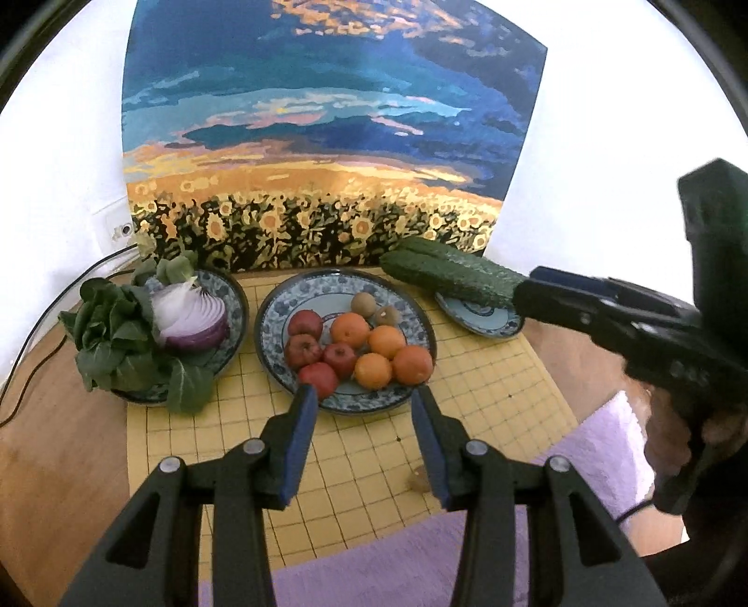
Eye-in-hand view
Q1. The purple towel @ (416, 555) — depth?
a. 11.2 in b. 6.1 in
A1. b.

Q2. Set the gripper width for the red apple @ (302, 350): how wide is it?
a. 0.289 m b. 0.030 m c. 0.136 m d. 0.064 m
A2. b.

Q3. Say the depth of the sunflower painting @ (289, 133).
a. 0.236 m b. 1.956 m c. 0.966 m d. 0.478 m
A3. a.

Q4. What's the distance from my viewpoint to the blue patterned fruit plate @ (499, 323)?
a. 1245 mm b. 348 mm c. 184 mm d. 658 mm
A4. b.

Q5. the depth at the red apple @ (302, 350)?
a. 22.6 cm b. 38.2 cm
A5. a.

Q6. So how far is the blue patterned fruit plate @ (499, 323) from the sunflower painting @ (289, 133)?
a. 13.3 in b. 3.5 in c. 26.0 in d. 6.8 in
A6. a.

